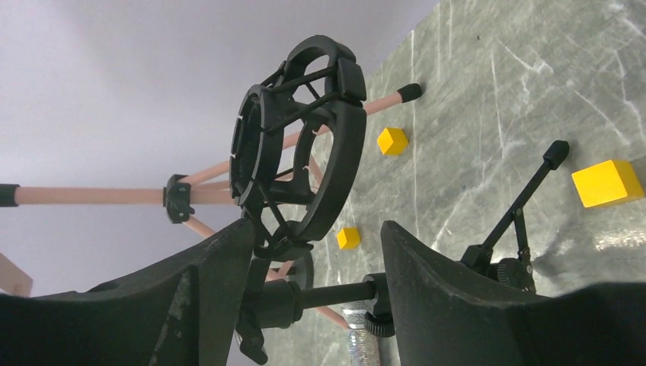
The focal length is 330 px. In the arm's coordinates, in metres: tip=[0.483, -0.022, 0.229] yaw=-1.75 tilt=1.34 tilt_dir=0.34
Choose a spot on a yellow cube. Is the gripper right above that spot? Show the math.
Yellow cube: at (606, 182)
Where the gripper would land: (585, 224)
Error right in the picture: about 0.027 m
Error up in the picture: about 0.026 m
Picture right, in the arm's axes = (cos(yaw), sin(yaw)) = (cos(-1.75), sin(-1.75)) = (-0.178, -0.984)
Picture up, in the arm's axes = (-sin(yaw), cos(yaw)) = (0.984, -0.178)
Move = error right * picture right + error up * picture up = 0.027 * (-0.178, -0.984) + 0.026 * (0.984, -0.178) = (0.021, -0.031) m
New position = tip + move = (0.483, -0.022) + (0.021, -0.031) = (0.504, -0.053) m
Length of the move = sqrt(0.021^2 + (-0.031)^2) = 0.037 m
Lined up (within 0.02 m)? 0.037 >= 0.02, so no
